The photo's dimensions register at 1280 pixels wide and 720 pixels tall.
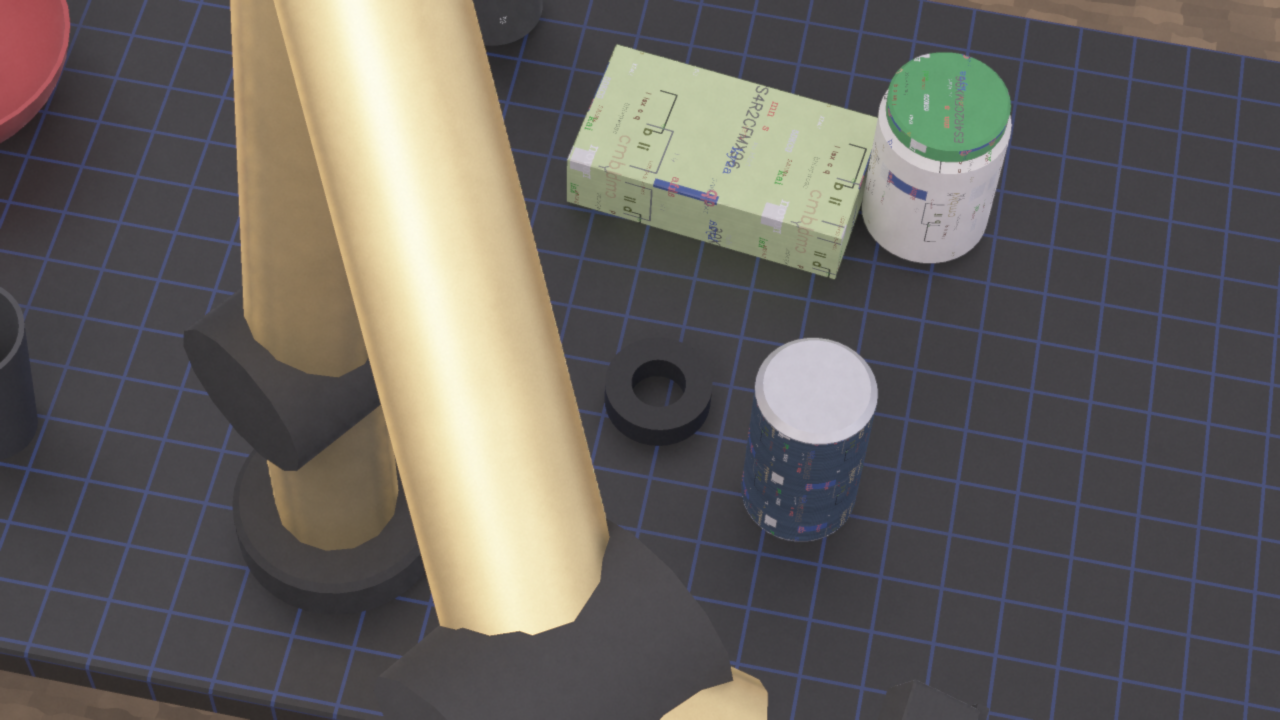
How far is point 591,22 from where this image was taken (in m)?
1.645

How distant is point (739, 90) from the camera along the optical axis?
1564 millimetres

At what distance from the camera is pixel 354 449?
4.325ft

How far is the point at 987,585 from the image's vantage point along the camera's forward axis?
1.444 metres

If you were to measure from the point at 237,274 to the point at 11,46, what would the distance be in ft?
0.736

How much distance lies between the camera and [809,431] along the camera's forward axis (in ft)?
4.436

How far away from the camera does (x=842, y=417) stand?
4.452ft

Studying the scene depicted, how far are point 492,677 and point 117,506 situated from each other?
0.624 meters

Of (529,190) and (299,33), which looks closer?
(299,33)

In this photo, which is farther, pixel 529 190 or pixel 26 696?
pixel 26 696

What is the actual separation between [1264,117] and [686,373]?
0.426 m

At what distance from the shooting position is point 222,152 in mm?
1583

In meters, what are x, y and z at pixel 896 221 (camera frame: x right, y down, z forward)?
(0.153, -0.083, 1.524)

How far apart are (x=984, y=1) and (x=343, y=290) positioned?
1442 millimetres

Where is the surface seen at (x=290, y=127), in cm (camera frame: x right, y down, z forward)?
(-14.2, -9.4, 103.2)

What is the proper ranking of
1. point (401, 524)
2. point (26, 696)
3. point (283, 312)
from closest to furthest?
point (283, 312), point (401, 524), point (26, 696)

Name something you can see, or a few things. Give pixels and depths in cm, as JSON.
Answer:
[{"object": "jar", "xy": [936, 157], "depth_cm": 146.2}]

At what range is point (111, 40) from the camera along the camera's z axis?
5.332ft
